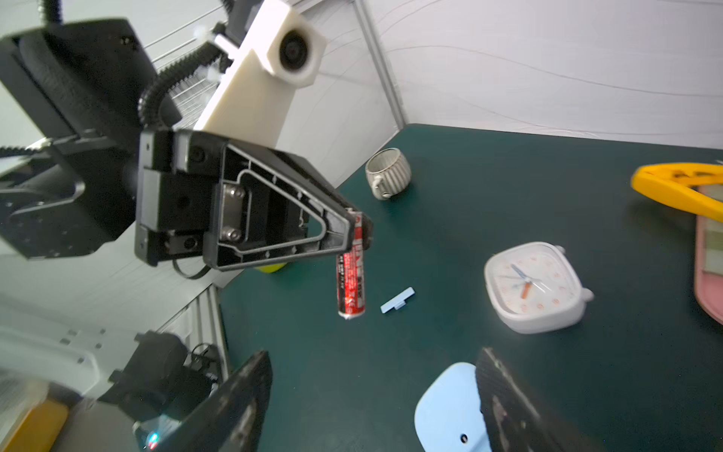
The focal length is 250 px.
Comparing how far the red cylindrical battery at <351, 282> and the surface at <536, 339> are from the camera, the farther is the surface at <536, 339>.
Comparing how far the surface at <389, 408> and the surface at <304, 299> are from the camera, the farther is the surface at <304, 299>.
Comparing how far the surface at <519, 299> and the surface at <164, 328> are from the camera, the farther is the surface at <164, 328>.
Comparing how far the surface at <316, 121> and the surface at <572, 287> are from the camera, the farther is the surface at <316, 121>.
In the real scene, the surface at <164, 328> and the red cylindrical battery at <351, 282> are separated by 29.3 in, point to point.
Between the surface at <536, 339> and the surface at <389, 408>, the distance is 7.4 in.
